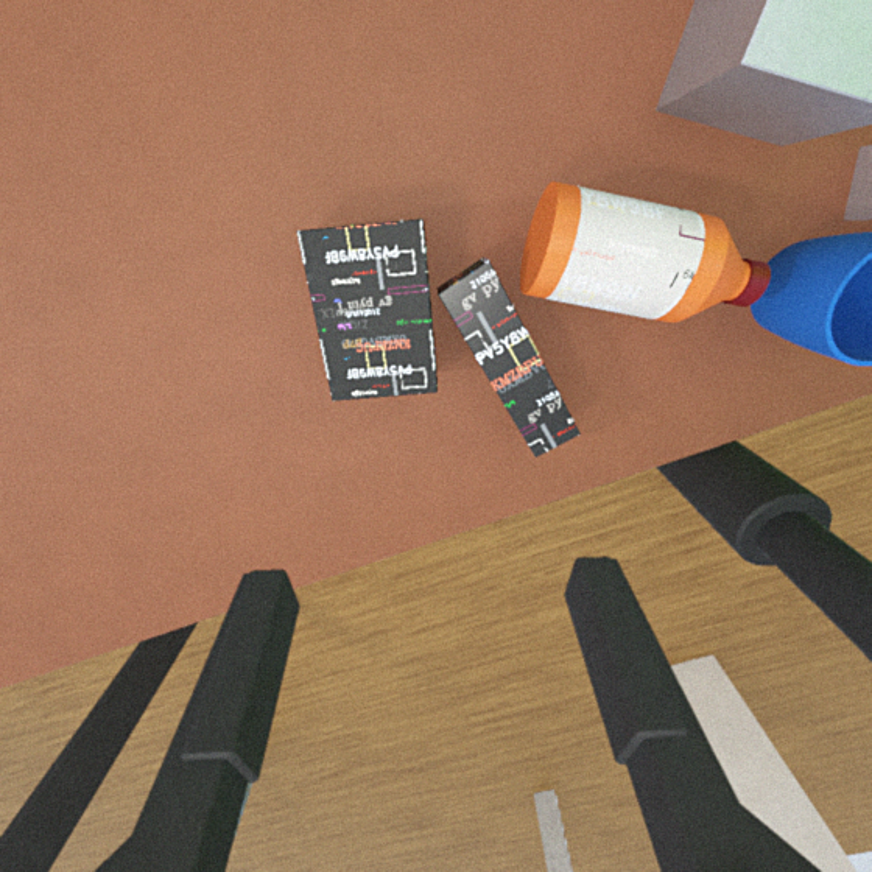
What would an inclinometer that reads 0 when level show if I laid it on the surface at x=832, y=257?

88°.

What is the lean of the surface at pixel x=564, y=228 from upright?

76°.

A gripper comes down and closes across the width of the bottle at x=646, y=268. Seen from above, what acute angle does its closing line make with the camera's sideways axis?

79°.

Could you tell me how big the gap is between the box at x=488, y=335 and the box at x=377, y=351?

6 millimeters.

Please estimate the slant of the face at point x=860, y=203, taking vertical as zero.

0°.

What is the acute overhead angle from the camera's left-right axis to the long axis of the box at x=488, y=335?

58°.

